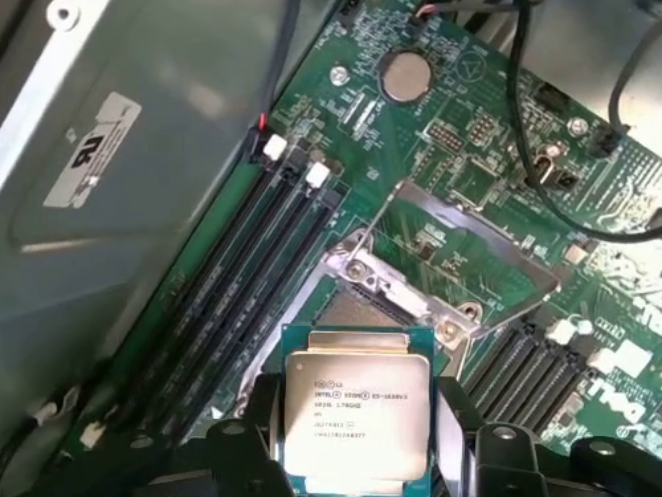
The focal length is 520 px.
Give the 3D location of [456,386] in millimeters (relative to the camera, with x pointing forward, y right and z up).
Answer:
(139, 33, -37)

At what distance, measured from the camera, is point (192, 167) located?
0.19 metres

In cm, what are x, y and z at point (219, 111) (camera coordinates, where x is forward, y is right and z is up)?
(17.9, -3.9, 4.7)

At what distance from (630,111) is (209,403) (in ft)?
0.75

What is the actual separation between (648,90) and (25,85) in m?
0.24

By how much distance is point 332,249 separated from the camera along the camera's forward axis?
0.736 feet

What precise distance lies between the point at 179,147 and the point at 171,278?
87 mm

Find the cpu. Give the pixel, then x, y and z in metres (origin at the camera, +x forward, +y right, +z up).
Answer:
(358, 414), at (0.138, 0.007, -0.044)

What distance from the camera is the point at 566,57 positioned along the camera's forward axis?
23.1 cm

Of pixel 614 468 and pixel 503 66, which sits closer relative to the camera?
pixel 614 468

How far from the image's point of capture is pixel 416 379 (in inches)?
5.47

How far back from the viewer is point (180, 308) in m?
0.23

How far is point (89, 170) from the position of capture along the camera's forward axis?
12.3 centimetres

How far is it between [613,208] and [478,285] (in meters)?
0.06

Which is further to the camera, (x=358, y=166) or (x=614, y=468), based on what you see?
(x=358, y=166)

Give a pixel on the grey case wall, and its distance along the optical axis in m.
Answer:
(93,186), 0.130 m

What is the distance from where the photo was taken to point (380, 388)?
139 mm

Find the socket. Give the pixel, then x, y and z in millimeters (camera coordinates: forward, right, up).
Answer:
(358, 308), at (225, 11, -26)

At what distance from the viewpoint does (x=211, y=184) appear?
0.22 metres

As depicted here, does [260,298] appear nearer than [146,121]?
No
